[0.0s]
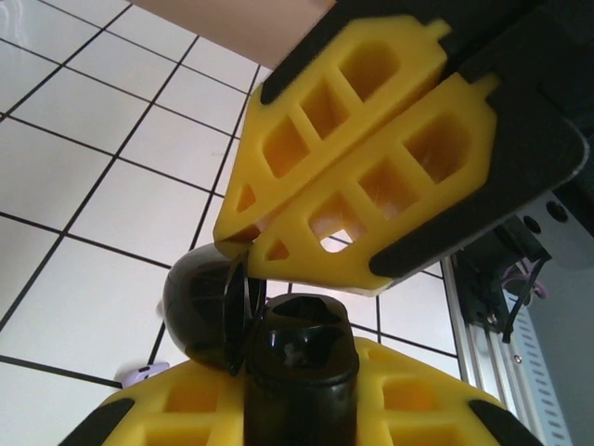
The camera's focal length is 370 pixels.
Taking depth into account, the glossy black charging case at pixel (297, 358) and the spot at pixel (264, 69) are 57.4 cm apart.
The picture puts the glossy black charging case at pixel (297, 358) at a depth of 7.0 cm.
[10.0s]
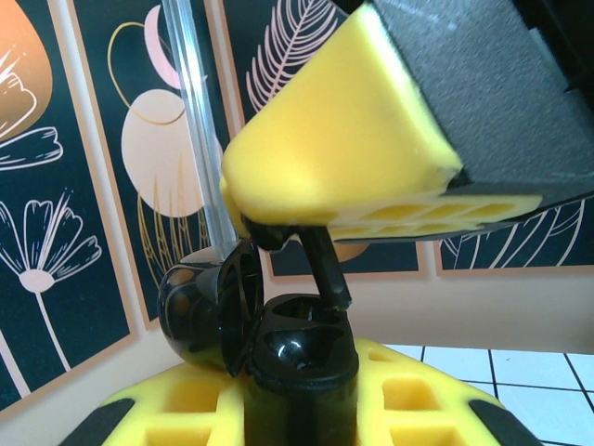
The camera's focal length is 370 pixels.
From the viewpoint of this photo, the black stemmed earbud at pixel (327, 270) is 7.5 cm away.
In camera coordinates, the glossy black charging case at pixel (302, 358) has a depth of 7.8 cm.
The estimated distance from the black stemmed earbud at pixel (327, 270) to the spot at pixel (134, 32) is 75.4 cm.
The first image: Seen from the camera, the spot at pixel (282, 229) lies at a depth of 8.0 cm.
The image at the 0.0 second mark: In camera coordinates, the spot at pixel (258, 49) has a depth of 62.4 cm.
